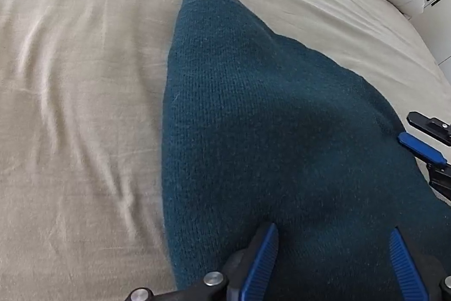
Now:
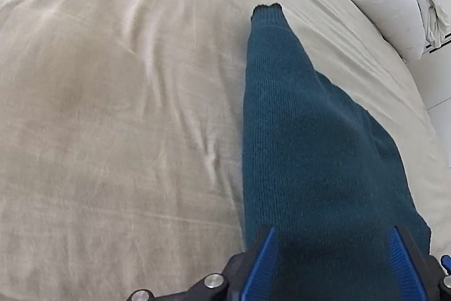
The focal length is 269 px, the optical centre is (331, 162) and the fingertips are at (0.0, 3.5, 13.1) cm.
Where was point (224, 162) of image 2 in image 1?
[148, 202]
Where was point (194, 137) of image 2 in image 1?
[103, 178]
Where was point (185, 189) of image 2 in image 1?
[93, 260]
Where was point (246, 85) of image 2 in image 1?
[164, 85]
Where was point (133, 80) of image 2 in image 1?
[24, 127]
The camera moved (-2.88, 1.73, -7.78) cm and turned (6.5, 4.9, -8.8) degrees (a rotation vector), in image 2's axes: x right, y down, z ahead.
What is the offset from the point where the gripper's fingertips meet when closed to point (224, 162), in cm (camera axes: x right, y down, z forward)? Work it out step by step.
In image 1: (148, 202)
Lens distortion: too large to triangulate
Estimated depth ~ 17.4 cm
Right of the camera ~ -7.3 cm
Down from the camera ~ 0.0 cm
From the fingertips = (right, down, depth) - fingertips = (-7.3, 0.0, 17.4) - (0.0, 3.5, 13.1) = (-7.3, -3.5, 4.3) cm
Between the fingers? no
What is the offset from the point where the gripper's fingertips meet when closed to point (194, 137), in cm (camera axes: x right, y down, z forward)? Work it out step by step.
In image 1: (103, 178)
Lens distortion: too large to triangulate
Estimated depth ~ 16.0 cm
Right of the camera ~ -9.0 cm
Down from the camera ~ -1.6 cm
From the fingertips = (right, down, depth) - fingertips = (-9.0, -1.6, 16.0) - (0.0, 3.5, 13.1) = (-9.0, -5.1, 2.9) cm
Between the fingers? no
